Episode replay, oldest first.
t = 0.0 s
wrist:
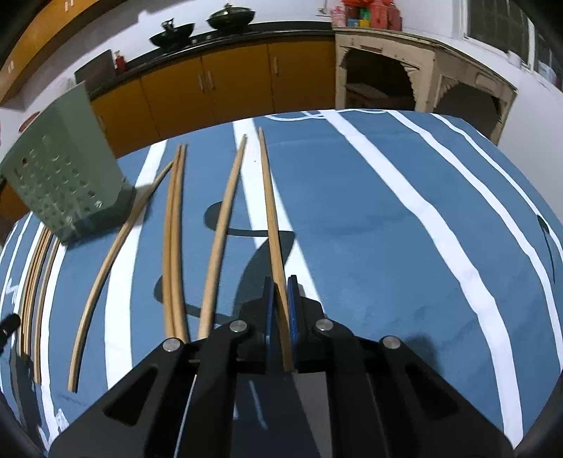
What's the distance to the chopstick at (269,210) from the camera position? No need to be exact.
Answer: about 17 cm
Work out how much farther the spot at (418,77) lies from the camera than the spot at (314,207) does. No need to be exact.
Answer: about 33 cm
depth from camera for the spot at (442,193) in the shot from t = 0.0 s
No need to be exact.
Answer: about 18 cm
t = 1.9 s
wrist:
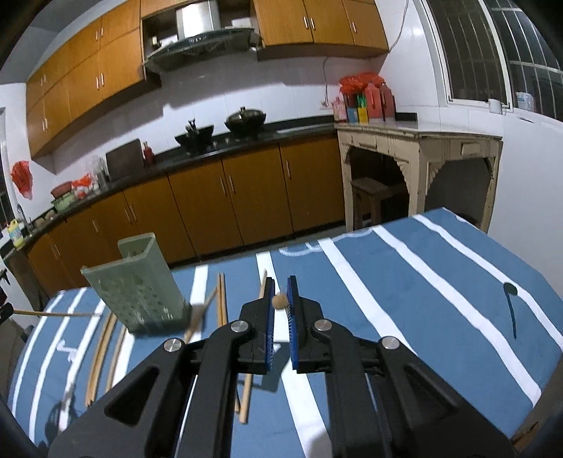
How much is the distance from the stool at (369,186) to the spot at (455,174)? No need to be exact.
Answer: about 75 cm
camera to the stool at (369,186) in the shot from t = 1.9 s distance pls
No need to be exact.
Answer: about 119 cm
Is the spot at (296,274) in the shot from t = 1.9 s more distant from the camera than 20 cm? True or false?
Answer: true
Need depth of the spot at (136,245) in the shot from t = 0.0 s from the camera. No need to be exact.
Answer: about 16 cm
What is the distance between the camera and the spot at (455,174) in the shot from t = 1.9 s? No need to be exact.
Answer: about 116 cm
